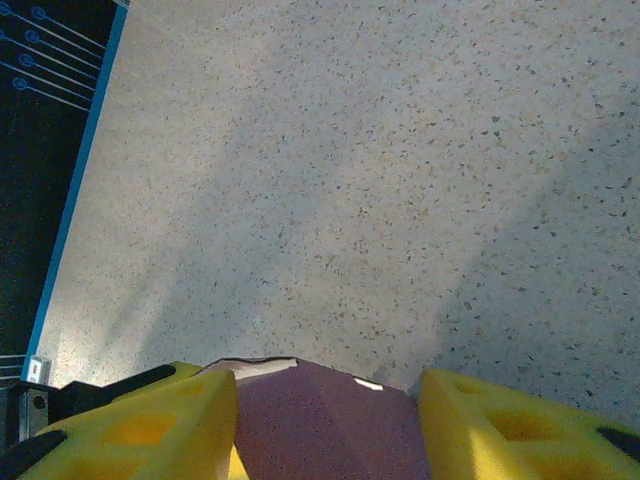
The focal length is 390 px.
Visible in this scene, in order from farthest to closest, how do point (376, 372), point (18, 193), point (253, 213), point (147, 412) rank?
point (18, 193), point (253, 213), point (376, 372), point (147, 412)

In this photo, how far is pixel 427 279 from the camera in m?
0.228

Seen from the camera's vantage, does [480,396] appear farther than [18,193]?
No

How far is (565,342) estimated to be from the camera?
18.1cm

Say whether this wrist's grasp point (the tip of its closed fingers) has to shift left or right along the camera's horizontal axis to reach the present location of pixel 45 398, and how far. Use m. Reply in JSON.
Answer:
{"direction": "left", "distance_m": 0.125}

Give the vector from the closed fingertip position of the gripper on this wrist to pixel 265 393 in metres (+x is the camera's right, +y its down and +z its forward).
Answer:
(-0.017, 0.007, 0.017)

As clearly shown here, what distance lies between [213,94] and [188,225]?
140 millimetres

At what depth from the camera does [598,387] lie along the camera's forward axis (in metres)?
0.171

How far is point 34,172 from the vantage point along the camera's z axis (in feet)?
2.044

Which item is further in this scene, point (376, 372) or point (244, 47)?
point (244, 47)

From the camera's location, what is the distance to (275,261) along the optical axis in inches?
12.15

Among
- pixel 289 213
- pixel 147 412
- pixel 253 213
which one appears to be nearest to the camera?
pixel 147 412

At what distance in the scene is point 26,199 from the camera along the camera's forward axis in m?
0.622

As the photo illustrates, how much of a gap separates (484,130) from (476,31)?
65 millimetres

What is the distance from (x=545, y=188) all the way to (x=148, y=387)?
20.7 centimetres

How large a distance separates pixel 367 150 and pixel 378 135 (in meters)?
0.012

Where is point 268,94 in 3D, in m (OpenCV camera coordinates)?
(-0.047, -0.134, 0.349)

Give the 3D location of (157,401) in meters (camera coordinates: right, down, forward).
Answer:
(-0.031, 0.030, 0.074)

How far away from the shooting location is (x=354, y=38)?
0.297m

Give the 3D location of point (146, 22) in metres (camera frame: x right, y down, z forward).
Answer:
(-0.249, -0.315, 0.551)

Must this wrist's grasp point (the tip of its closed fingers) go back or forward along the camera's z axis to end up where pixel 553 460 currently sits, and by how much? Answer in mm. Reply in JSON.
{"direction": "back", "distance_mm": 35}

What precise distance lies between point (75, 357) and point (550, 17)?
23.76 inches

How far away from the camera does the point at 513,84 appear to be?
21.6cm

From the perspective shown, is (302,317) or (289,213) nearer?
(302,317)

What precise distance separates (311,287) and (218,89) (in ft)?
0.811

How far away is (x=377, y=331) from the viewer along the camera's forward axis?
0.796 ft

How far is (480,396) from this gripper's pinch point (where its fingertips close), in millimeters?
35
